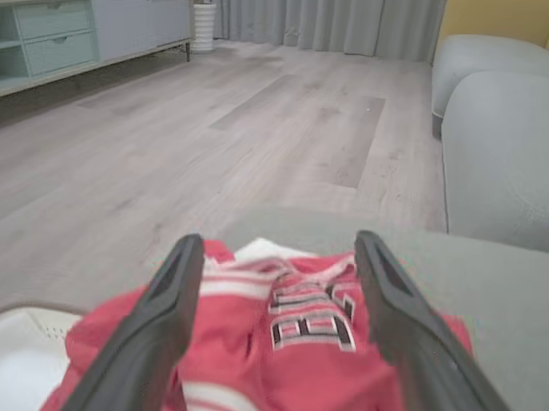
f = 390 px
Q: The spot at (x=49, y=13) or the spot at (x=336, y=341), farther from camera?
A: the spot at (x=49, y=13)
Q: Looking from the camera, how much further away is the spot at (x=109, y=20) than the spot at (x=288, y=140)?
A: roughly 1.3 feet
Q: How far from the spot at (x=174, y=105) is the spot at (x=109, y=20)?
A: roughly 2.0 feet
Q: Going by depth from the camera, is the spot at (x=419, y=100) the nearer one relative to the spot at (x=539, y=240)?
A: no
Q: How far away from the viewer does the spot at (x=174, y=105) sit?
A: roughly 6.7 feet
Q: Based on this photo, what's the distance between the spot at (x=539, y=240) and the spot at (x=336, y=341)?
A: roughly 1.7 feet
Q: How far from the spot at (x=49, y=13) is the spot at (x=419, y=100)?
A: roughly 6.6 feet
